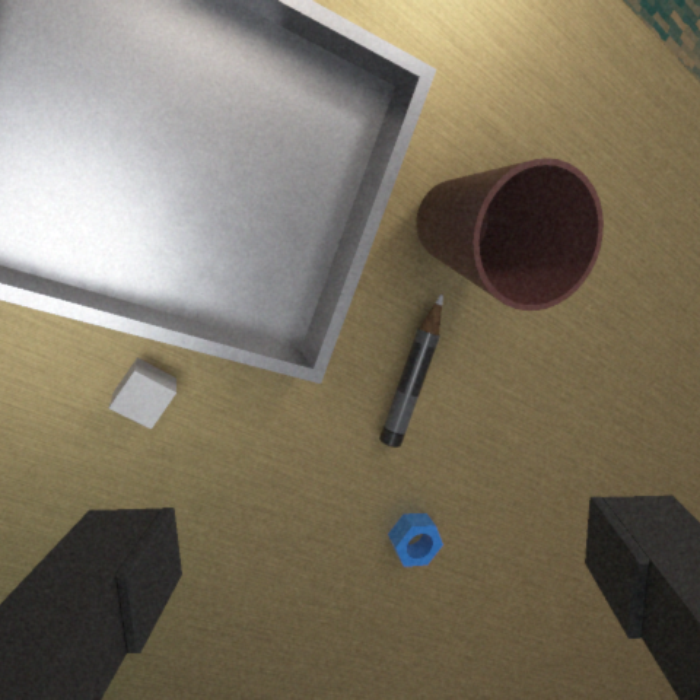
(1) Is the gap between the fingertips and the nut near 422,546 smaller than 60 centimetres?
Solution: Yes
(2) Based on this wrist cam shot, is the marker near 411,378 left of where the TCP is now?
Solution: No
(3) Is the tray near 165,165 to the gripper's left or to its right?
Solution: Left
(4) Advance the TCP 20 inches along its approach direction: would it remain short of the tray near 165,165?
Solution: No
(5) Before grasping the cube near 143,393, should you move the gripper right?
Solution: No
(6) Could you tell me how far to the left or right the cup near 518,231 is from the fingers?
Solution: Right 0.08 metres
